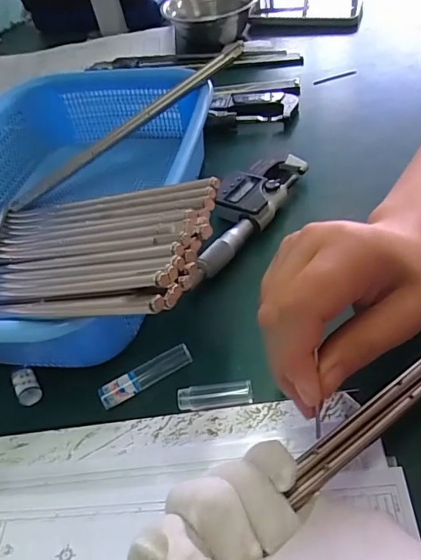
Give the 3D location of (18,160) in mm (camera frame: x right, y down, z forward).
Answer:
(-178, -113, 436)

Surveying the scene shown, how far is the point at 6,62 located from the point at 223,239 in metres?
0.501

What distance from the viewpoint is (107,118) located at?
45.4cm

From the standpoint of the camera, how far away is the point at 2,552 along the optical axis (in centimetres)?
23.7

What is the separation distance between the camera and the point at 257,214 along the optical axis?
339mm

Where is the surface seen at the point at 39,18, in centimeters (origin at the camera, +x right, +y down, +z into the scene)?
(-25.7, -39.7, 68.8)

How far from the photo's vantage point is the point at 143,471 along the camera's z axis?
251 millimetres

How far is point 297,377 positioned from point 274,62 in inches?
17.79

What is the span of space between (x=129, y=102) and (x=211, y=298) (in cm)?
22.3

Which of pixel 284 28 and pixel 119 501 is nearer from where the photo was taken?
pixel 119 501

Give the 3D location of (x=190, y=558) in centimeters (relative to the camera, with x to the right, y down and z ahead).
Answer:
(-0.7, 9.9, 17.2)

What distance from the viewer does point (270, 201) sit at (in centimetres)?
35.1

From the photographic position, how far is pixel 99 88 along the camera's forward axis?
16.89 inches

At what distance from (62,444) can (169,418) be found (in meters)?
0.063

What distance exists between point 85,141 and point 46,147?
38 mm

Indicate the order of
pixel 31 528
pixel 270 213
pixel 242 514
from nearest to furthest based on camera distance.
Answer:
pixel 242 514 < pixel 31 528 < pixel 270 213

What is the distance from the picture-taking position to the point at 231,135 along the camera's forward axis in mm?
449

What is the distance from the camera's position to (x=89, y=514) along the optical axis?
0.243 meters

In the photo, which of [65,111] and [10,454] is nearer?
[10,454]

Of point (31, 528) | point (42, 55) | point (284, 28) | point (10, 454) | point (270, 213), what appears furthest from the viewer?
point (42, 55)

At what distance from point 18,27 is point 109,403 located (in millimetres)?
701

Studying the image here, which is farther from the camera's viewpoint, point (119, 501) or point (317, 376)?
point (119, 501)

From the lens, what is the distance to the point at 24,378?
0.299 m
